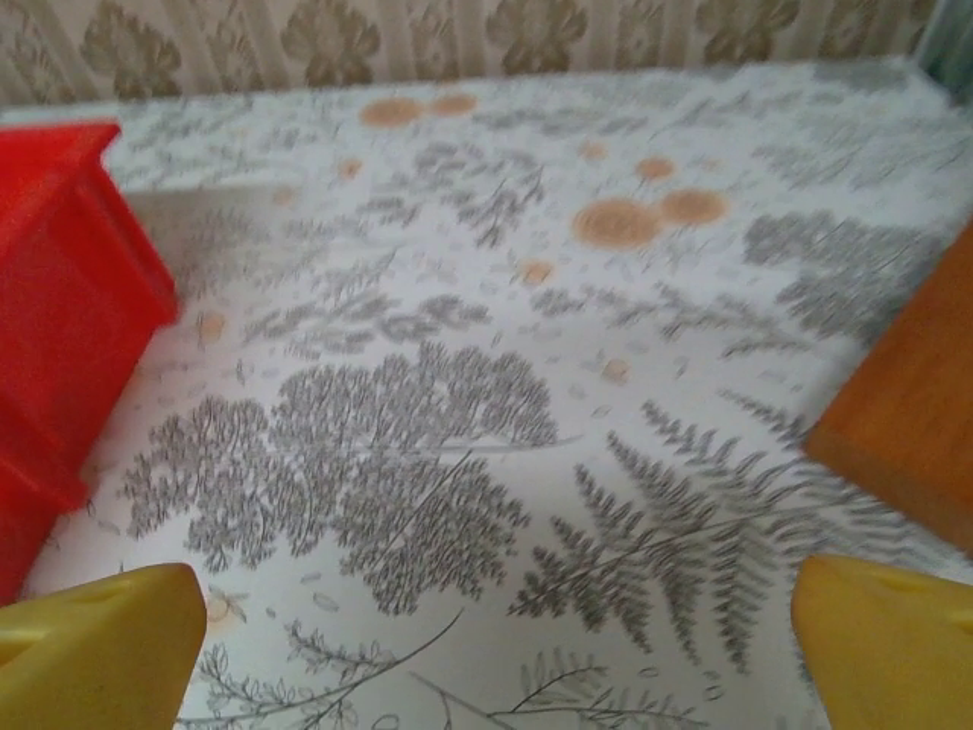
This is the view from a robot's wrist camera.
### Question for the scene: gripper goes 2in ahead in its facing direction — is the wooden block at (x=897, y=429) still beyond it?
Yes.

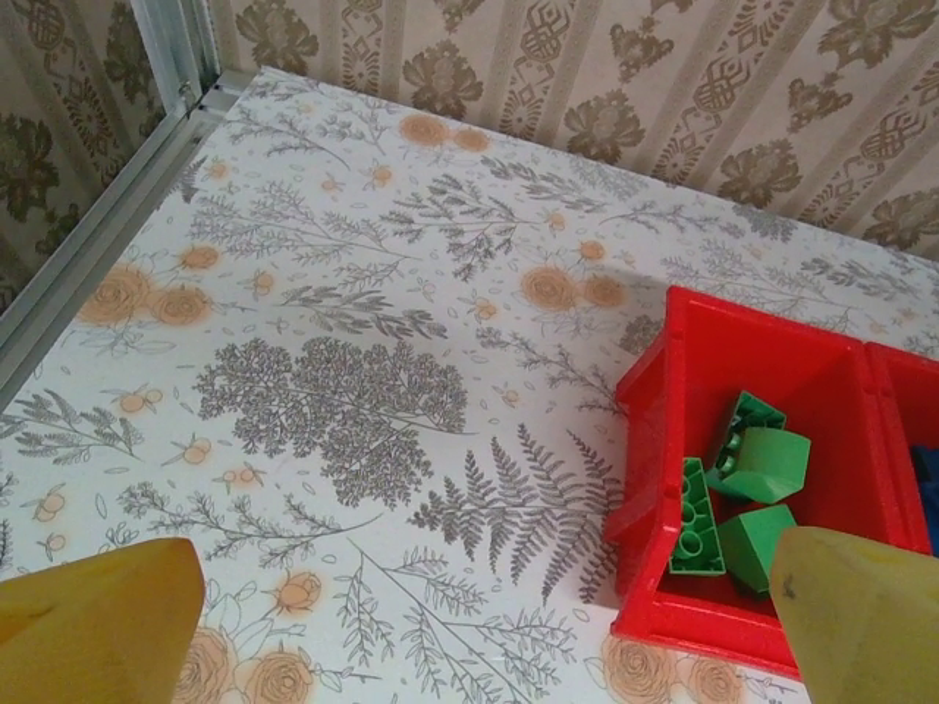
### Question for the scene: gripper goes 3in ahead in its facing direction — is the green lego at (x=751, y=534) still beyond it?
Yes.

